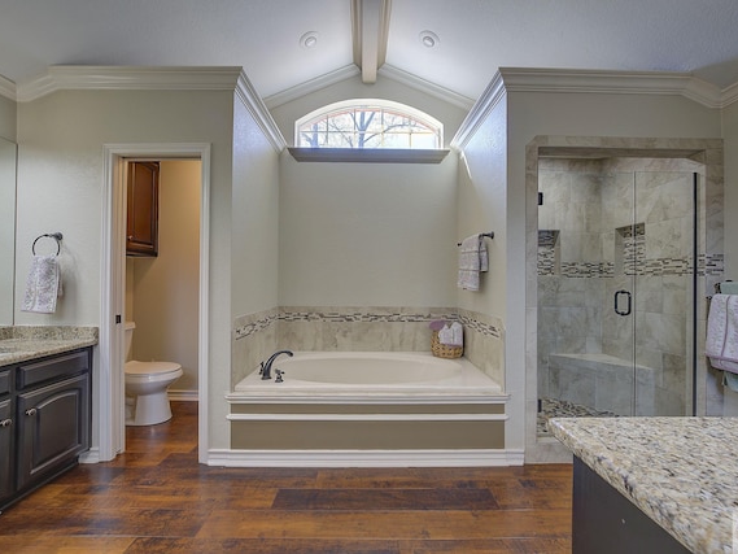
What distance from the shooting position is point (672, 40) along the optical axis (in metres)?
2.39

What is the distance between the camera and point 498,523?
192cm

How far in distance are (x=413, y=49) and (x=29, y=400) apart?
3.43 m

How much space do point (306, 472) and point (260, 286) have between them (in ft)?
4.50

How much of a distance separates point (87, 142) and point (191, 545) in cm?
239

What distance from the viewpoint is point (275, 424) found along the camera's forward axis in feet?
8.19

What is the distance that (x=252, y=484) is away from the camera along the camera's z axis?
226 cm

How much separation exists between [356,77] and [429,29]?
3.22 feet

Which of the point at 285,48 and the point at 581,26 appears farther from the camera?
the point at 285,48

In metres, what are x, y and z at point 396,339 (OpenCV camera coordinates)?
(0.25, 0.56, 3.65)

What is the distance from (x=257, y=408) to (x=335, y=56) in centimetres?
282

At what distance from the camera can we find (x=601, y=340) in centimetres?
354

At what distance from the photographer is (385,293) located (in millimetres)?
3666

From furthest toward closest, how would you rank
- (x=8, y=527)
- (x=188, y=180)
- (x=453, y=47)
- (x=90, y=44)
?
1. (x=188, y=180)
2. (x=453, y=47)
3. (x=90, y=44)
4. (x=8, y=527)

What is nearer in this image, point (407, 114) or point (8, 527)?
point (8, 527)

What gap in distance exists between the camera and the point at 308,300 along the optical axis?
366 centimetres

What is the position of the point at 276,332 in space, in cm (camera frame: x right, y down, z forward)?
(-82, 50, 360)

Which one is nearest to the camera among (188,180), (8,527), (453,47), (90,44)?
(8,527)

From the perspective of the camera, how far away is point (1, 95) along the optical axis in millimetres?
2502

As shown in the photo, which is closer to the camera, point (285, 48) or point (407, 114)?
point (285, 48)

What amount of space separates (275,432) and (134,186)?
2.34 m

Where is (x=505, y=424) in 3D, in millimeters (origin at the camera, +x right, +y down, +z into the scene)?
(845, 917, 2517)

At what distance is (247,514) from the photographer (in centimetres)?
198
